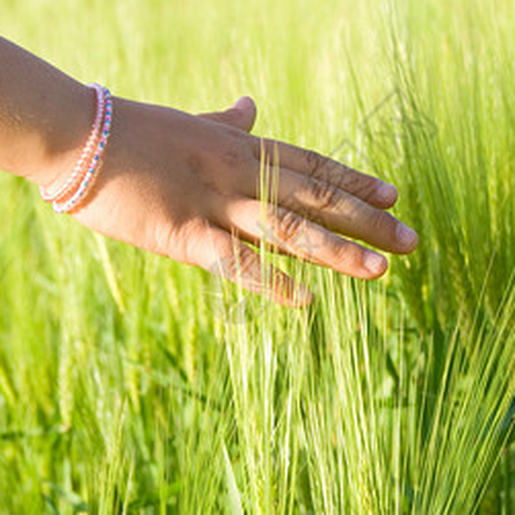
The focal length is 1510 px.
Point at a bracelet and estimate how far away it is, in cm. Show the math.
Pixel: (85, 161)
Edges: (62, 212), (109, 93)
Span in the image = sqrt((109 - 62)**2 + (212 - 93)**2) = 128 px
Real span ~ 5.4 cm
Distance = focal length * real span / span in the image = 1510 * 5.4 / 128 = 63.7 cm
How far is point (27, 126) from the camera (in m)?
0.625
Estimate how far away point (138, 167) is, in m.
0.634
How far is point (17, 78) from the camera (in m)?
0.623
